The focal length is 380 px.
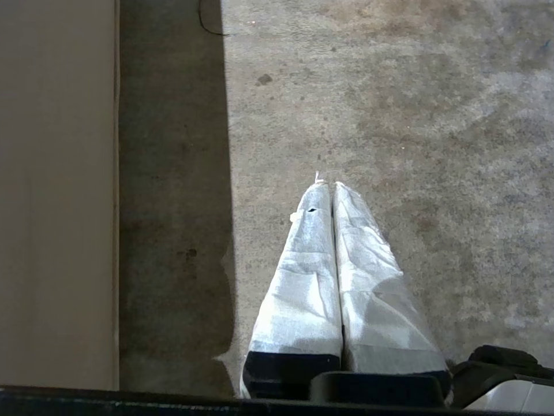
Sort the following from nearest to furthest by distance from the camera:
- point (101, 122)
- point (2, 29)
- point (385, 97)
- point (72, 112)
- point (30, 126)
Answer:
point (2, 29) → point (30, 126) → point (72, 112) → point (101, 122) → point (385, 97)

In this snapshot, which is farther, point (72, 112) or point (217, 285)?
point (217, 285)

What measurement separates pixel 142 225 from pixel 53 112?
1.077ft

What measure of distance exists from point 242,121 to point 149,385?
464 mm

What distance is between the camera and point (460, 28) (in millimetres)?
705

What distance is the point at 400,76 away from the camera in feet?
2.258

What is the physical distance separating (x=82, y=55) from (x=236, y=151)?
30.1cm

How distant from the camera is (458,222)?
641 mm

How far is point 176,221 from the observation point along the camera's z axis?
0.644m

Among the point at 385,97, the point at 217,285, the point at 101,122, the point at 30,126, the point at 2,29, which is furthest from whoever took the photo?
the point at 385,97

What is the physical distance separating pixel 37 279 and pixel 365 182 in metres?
0.505

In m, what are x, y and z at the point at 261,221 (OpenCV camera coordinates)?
(-0.026, 0.023, 0.644)

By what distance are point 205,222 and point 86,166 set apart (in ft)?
0.883

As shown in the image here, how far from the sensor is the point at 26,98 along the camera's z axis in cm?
29.6

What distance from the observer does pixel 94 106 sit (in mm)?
428

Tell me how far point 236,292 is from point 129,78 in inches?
16.83

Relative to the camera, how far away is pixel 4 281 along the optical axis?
253 millimetres

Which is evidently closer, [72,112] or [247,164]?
[72,112]

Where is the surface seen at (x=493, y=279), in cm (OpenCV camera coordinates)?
(37.4, 12.4, 62.4)

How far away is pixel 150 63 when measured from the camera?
0.694 metres

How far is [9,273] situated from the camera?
0.851 ft

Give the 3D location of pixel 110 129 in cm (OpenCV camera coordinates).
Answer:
(-20.5, -9.6, 47.3)

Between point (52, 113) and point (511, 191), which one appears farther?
point (511, 191)
